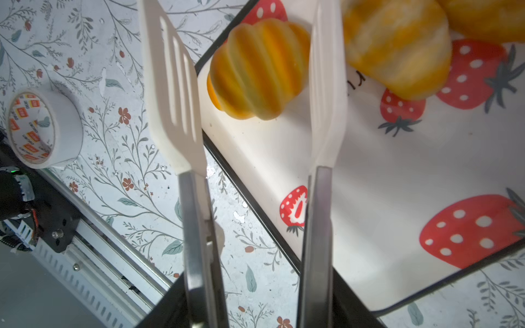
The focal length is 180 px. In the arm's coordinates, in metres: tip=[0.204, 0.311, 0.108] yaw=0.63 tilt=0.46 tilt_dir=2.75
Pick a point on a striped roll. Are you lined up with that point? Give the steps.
Striped roll: at (255, 73)
Where the gripper would land: (284, 209)
Offset right in the picture ≈ -0.015 m
Offset up in the picture ≈ 0.104 m
Picture right, in the arm's axes = (cos(yaw), sin(yaw)) = (cos(0.63), sin(0.63)) = (0.808, 0.589)
Picture up, in the arm's axes = (-sin(yaw), cos(yaw)) = (-0.589, 0.808)
Move = offset right × picture right + offset up × picture up = -0.015 × (0.808, 0.589) + 0.104 × (-0.589, 0.808) = (-0.073, 0.075) m
Target = tip + move = (0.204, 0.311) + (-0.073, 0.075) = (0.131, 0.386) m
Length of the move = √((-0.073)² + 0.075²) = 0.105 m
Lined up (within 0.02 m)? 0.105 ≥ 0.02, so no
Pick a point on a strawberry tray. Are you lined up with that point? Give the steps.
Strawberry tray: at (383, 176)
Where the gripper would land: (284, 209)
Offset right in the picture ≈ 0.086 m
Offset up in the picture ≈ 0.034 m
Picture right, in the arm's axes = (cos(yaw), sin(yaw)) = (cos(0.63), sin(0.63)) = (0.808, 0.589)
Picture up, in the arm's axes = (-sin(yaw), cos(yaw)) = (-0.589, 0.808)
Move = offset right × picture right + offset up × picture up = 0.086 × (0.808, 0.589) + 0.034 × (-0.589, 0.808) = (0.049, 0.078) m
Target = tip + move = (0.204, 0.311) + (0.049, 0.078) = (0.253, 0.389) m
Length of the move = √(0.049² + 0.078²) = 0.092 m
Lined up (within 0.02 m)? 0.092 ≥ 0.02, so no
